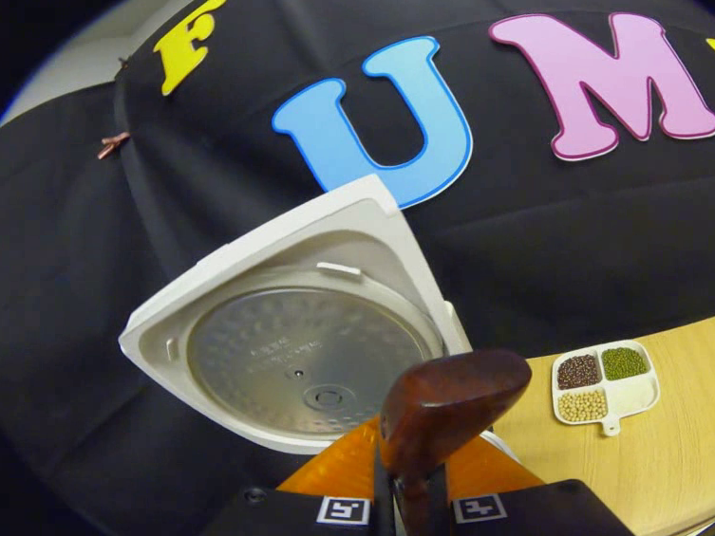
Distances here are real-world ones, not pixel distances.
The segment joining the spot at (516, 79) and the spot at (209, 394) has a length of 55.4 centimeters.
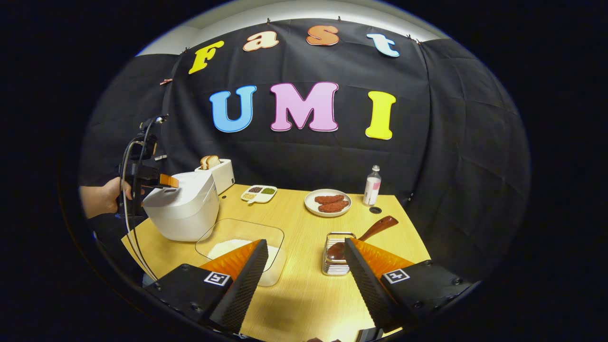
The segment joining the spot at (254, 73) and the spot at (414, 218) has a length of 141.7 centimeters.
